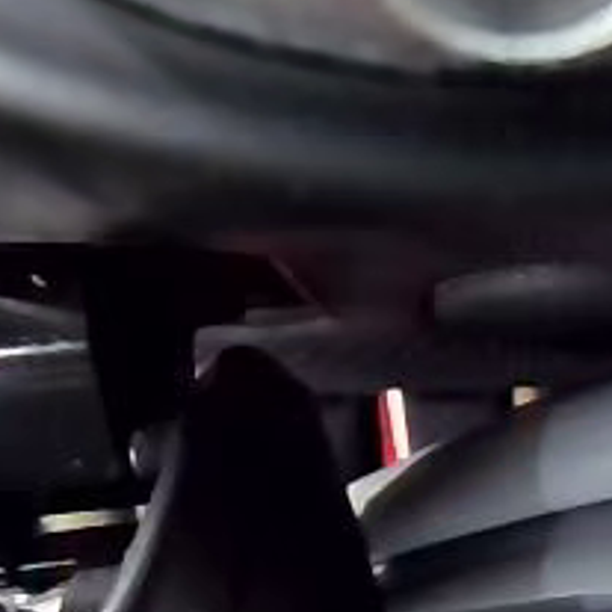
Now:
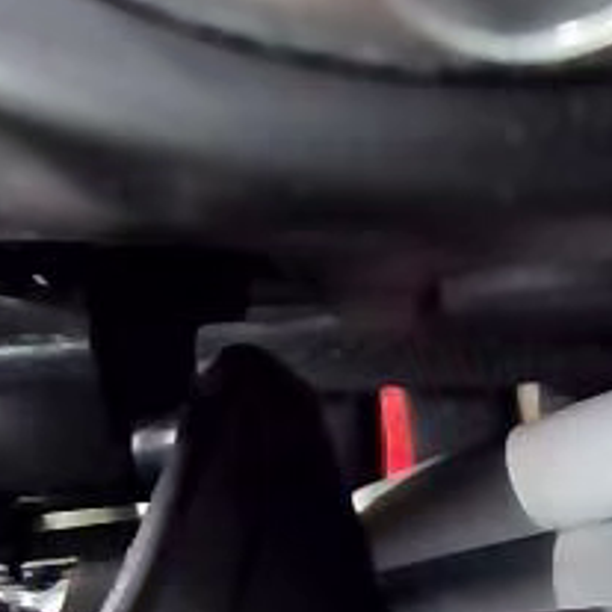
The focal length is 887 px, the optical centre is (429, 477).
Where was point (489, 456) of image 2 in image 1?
on the gripper
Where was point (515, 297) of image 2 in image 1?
on the gripper
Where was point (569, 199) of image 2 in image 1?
on the gripper
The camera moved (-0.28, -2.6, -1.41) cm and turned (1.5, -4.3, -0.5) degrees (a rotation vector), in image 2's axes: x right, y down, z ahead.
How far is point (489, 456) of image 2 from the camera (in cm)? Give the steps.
In image 1: it moves with the camera, so can't triangulate
Estimated depth: about 8.3 cm
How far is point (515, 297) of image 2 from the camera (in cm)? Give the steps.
In image 1: it moves with the camera, so can't triangulate
Estimated depth: about 6.4 cm
